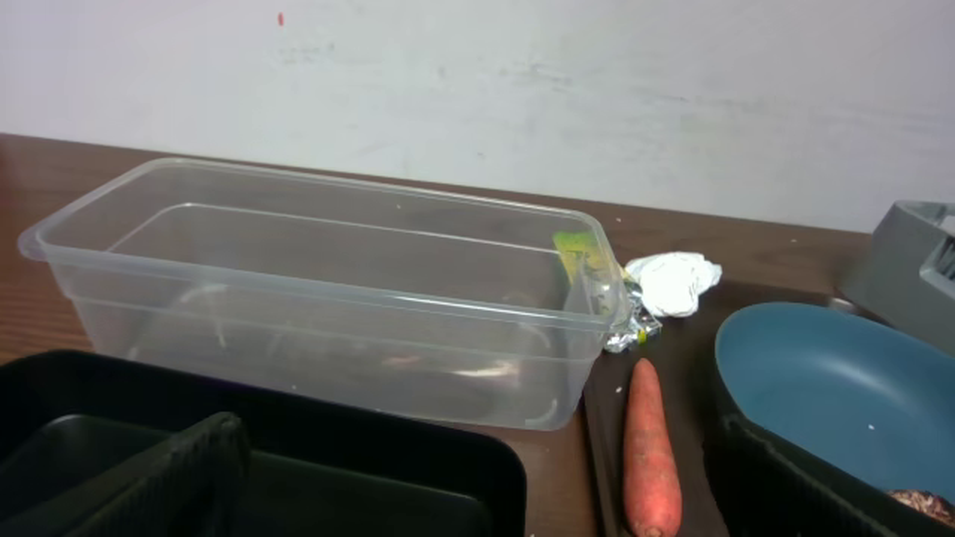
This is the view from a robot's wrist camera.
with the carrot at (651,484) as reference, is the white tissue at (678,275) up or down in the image Up
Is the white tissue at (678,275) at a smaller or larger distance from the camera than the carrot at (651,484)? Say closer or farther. Farther
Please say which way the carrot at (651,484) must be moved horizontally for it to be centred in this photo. Left
